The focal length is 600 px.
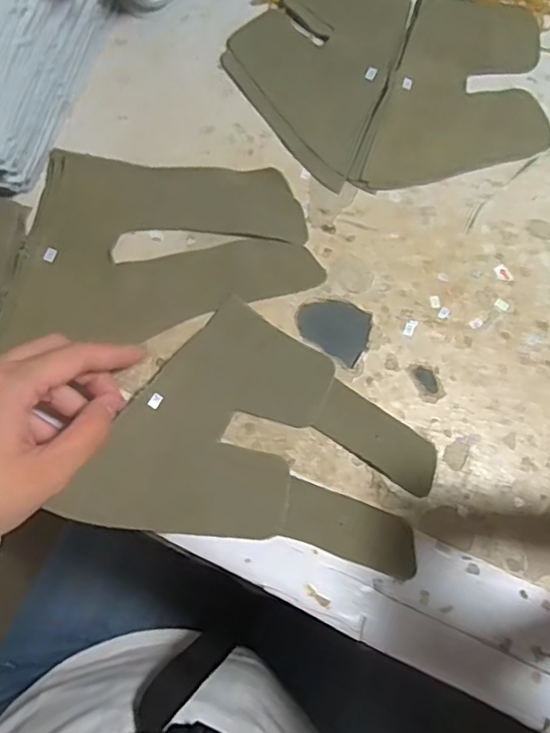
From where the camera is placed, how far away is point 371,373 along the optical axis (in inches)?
13.35

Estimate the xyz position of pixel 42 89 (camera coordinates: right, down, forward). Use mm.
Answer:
(-129, -154, 336)

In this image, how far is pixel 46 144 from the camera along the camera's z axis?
361 millimetres

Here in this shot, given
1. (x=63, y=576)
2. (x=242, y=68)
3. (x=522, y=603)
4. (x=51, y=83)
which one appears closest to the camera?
(x=522, y=603)

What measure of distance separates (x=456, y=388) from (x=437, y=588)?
0.353ft

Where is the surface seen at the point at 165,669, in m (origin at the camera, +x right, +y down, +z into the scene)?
(-0.068, 0.188, 0.374)

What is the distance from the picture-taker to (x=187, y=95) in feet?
1.271

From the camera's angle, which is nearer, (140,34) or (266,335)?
(266,335)

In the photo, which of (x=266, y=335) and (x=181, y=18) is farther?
(x=181, y=18)

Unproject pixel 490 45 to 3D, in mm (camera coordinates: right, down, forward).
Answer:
(141, -210, 397)

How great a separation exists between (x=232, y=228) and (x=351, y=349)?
0.336 feet

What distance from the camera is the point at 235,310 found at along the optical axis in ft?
1.128

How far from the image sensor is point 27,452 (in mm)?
260

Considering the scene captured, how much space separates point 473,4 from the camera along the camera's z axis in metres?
0.404

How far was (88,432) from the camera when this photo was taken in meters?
0.283

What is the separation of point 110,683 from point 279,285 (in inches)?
10.72

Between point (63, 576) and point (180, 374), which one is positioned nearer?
point (180, 374)

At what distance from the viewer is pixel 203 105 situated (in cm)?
38.5

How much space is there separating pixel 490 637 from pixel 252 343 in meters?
0.195

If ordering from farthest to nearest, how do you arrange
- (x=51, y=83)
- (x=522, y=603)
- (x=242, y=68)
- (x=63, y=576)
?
(x=63, y=576), (x=242, y=68), (x=51, y=83), (x=522, y=603)

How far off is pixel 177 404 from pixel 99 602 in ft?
0.810

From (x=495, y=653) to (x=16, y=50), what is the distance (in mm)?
377

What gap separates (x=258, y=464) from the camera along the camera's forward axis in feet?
1.058
